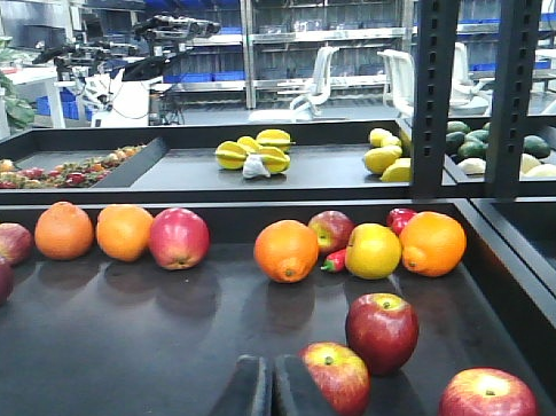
**Question:** With the origin at the red apple seen at (490, 411) and x increasing to the right in the image, is the orange seen at (286, 246)'s x coordinate negative or positive?
**Answer:** negative

**Question:** Suppose a pointer is wrongly resting on the red apple seen at (490, 411) instead of the orange seen at (286, 246). To fix it, should it slide left or right in the picture?
**Answer:** left

**Question:** Would the orange seen at (286, 246) need a longer hook than the red apple seen at (490, 411) to pull it in to the camera?
**Answer:** yes

